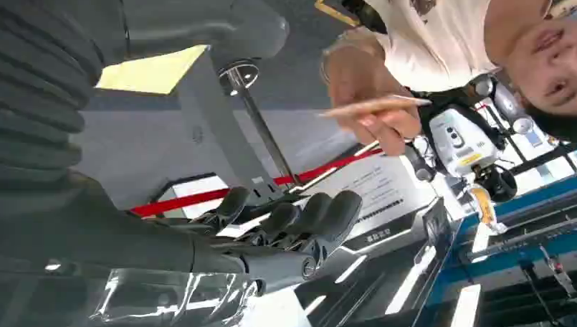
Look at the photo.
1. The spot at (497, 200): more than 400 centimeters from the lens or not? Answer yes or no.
no
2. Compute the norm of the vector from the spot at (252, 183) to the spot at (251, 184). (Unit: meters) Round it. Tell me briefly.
Straight-line distance, the spot at (252, 183) to the spot at (251, 184): 0.01 meters.
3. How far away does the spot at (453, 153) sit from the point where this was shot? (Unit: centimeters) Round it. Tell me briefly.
Seen from the camera, the spot at (453, 153) lies at a depth of 163 centimeters.
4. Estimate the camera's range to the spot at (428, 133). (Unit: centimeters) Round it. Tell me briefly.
From where the picture was taken, the spot at (428, 133) is about 173 centimeters away.
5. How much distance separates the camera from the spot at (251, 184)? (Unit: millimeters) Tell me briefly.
The spot at (251, 184) lies at roughly 1390 millimeters from the camera.
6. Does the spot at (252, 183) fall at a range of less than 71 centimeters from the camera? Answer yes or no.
no
